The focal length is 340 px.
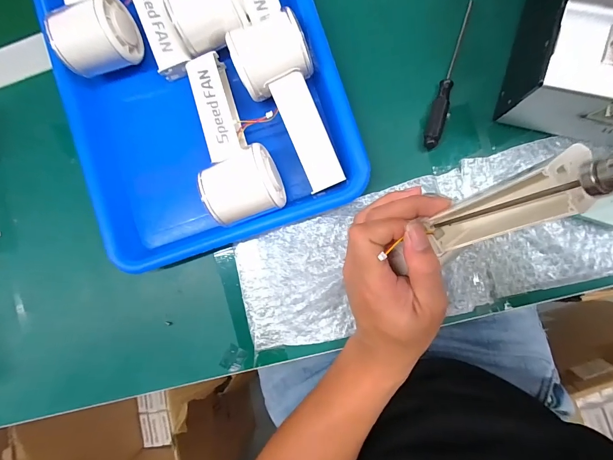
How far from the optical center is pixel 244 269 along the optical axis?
0.33 metres

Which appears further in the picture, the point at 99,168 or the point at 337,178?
the point at 99,168

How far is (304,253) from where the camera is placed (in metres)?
0.32

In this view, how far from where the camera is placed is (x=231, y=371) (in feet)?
1.07

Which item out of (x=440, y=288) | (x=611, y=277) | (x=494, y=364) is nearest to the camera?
(x=440, y=288)

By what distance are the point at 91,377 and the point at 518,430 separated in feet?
1.34

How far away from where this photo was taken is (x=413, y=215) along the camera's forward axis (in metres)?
0.24

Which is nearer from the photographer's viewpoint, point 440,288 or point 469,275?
point 440,288

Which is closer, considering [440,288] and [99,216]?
[440,288]

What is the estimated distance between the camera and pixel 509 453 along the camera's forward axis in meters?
0.27

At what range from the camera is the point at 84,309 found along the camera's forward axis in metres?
0.35

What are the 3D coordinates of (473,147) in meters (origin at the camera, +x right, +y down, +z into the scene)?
(0.149, -0.074, 0.301)

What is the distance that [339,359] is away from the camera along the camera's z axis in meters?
0.29

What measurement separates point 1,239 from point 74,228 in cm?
6.6

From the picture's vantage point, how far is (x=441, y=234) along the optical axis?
0.24 meters

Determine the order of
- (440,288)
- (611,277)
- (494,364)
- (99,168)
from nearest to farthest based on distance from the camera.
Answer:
(440,288), (611,277), (99,168), (494,364)

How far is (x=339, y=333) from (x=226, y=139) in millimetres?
201

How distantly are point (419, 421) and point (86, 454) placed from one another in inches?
36.64

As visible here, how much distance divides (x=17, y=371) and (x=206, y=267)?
23.9cm

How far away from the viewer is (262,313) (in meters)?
0.32

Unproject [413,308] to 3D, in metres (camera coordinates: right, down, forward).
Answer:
(0.073, 0.053, 0.229)

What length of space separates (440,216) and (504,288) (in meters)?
0.12

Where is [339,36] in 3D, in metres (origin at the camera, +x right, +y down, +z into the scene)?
(0.032, -0.191, 0.330)
